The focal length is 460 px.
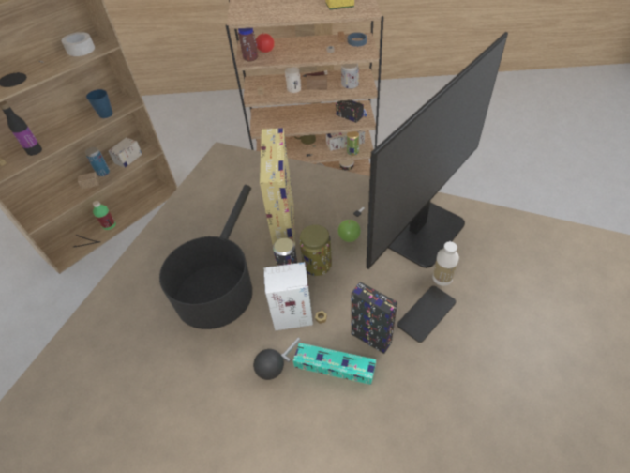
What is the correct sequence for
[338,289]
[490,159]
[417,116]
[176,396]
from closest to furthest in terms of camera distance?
[417,116] < [176,396] < [338,289] < [490,159]

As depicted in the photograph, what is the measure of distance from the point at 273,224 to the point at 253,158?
0.450m

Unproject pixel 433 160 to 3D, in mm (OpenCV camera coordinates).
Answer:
(278, -179, 1053)

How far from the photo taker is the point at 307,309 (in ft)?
3.465

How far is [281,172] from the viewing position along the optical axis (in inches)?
41.95

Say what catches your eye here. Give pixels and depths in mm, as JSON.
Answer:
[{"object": "pot", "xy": [209, 277], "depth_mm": 1221}, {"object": "phone", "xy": [426, 313], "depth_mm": 1102}, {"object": "box", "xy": [277, 185], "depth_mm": 1056}]

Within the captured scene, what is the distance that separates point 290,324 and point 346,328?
13.5cm

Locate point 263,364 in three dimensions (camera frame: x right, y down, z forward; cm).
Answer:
(-10.8, 27.3, 98.8)

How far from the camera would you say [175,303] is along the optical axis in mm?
1057

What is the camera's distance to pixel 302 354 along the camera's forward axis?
1.027 metres

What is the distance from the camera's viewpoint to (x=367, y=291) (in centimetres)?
94.9

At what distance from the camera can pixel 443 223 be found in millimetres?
1284

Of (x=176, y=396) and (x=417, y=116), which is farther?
(x=176, y=396)

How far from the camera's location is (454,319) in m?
1.095

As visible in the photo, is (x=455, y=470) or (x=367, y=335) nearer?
(x=455, y=470)

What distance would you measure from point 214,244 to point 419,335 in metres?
0.557

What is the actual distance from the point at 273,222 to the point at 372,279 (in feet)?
0.967

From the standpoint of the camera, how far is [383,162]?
84.1 cm
